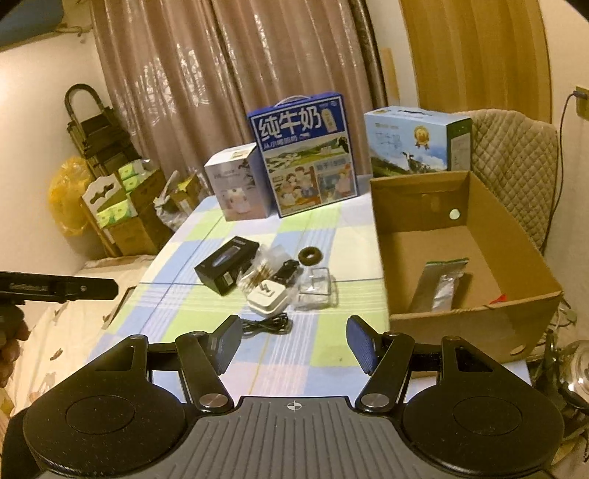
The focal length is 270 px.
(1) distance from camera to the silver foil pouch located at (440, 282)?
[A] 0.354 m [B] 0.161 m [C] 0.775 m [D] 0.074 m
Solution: A
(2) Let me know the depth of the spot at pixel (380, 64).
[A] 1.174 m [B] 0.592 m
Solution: A
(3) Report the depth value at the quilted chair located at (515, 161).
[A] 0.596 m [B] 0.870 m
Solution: A
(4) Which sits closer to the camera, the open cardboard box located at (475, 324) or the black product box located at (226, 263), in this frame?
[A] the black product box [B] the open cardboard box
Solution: B
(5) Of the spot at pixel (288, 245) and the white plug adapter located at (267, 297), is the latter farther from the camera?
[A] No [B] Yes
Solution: A
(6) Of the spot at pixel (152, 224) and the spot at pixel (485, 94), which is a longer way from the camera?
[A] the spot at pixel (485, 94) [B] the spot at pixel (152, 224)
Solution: B
